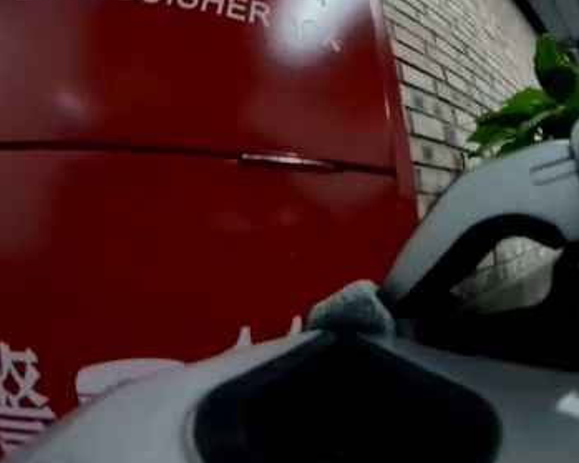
### Estimate the distance between the camera and the surface at (228, 47).
3.9 inches

### How far away does the surface at (148, 209) sit from the point where this was shot?
3.4 inches

### For this image, determine the depth of the surface at (131, 123).
3.3 inches

